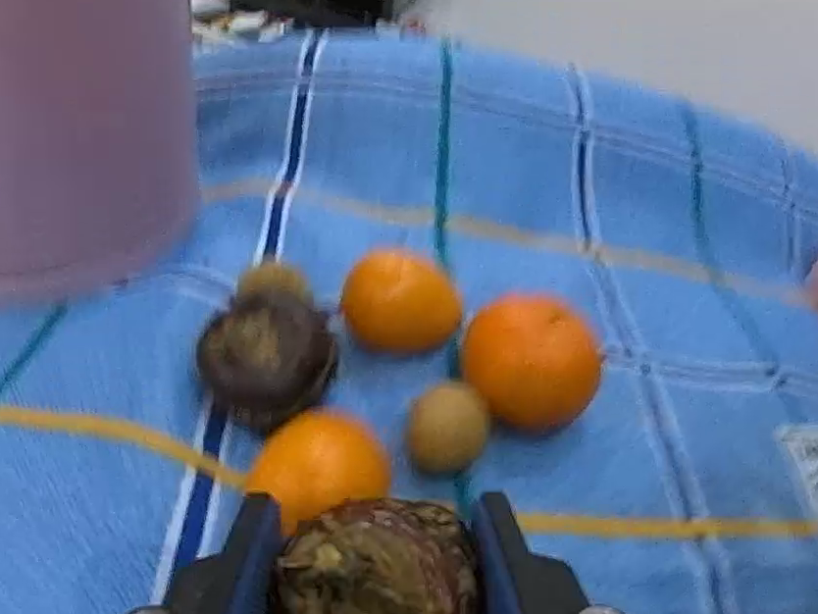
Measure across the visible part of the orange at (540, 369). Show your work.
Actual size ≈ 4.6 cm
Edges: (488, 304), (577, 415)
Size in pixels = √((577 − 488)² + (415 − 304)²) = 142 px
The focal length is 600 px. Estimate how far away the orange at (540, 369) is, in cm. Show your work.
Distance from the camera = focal length × actual size ÷ size in pixels = 600 × 4.6 ÷ 142 = 19.4 cm
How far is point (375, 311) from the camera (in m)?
0.197
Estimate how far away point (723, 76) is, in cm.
109.2
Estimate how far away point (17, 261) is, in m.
0.200
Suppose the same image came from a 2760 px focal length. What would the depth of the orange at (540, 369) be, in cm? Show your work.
Distance from the camera = focal length × actual size ÷ size in pixels = 2760 × 4.6 ÷ 142 = 89.4 cm
